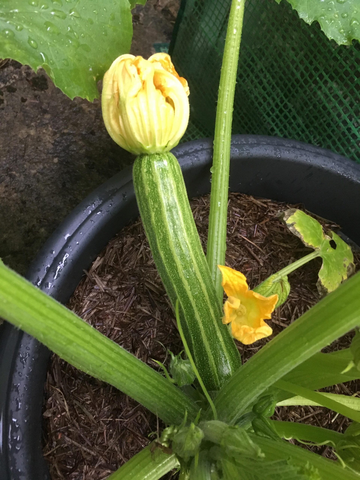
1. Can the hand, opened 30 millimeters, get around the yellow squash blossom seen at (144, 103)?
no
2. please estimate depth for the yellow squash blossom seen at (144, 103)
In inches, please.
14.8 inches
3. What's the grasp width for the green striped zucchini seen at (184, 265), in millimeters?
37 millimeters
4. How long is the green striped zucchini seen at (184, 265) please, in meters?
0.189 meters
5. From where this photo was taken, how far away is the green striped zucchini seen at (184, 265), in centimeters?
40.3 centimeters
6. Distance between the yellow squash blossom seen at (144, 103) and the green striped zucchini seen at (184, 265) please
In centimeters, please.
12.4 centimeters
